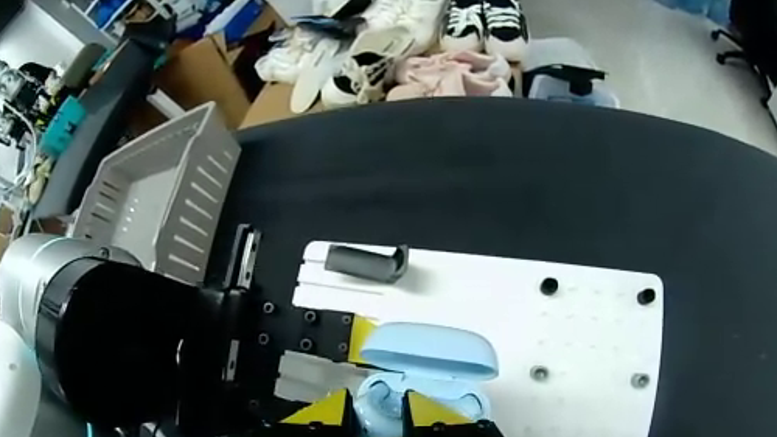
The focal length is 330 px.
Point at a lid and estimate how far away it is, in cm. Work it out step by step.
Position in the image: (429, 350)
Edges: (363, 342), (496, 356)
Span in the image = √((496 − 363)² + (356 − 342)²) = 134 px
True span ≈ 4.3 cm
Distance from the camera = focal length × true span / span in the image = 330 × 4.3 / 134 = 10.6 cm
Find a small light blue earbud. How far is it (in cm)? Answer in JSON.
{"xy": [383, 416], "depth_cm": 10.5}
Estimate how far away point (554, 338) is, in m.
0.20
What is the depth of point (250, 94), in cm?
122.5
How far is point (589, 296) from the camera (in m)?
0.20
